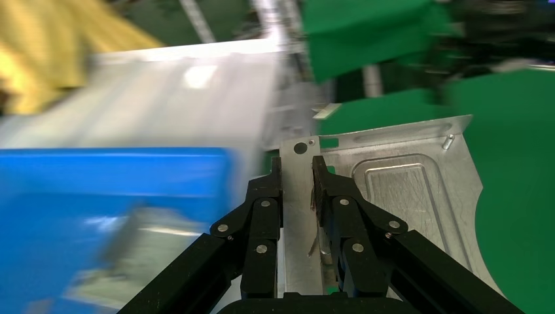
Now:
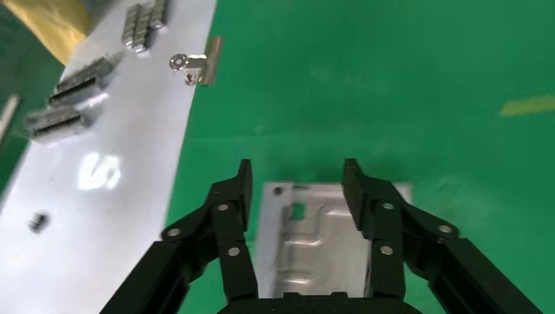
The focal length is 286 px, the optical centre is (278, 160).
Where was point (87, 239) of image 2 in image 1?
out of view
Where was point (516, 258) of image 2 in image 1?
out of view
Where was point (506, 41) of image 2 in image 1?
out of view
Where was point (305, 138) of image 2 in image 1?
out of view
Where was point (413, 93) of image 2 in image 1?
out of view
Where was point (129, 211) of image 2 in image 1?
out of view
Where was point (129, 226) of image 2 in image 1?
out of view
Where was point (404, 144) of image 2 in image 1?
out of view
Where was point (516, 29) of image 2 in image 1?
out of view
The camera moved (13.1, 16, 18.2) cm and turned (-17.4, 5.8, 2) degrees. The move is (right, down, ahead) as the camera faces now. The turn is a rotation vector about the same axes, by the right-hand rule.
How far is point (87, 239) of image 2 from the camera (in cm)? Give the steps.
In image 1: out of view, so can't triangulate
Depth ≈ 45.7 cm
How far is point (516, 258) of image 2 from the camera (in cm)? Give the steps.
In image 1: out of view, so can't triangulate
Depth ≈ 19.1 cm
